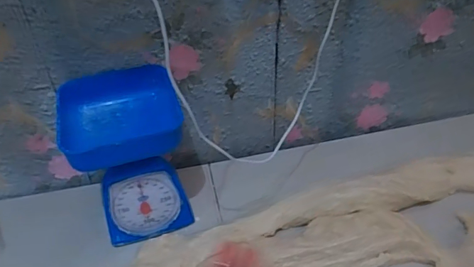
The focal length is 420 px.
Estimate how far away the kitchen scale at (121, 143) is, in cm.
59.5
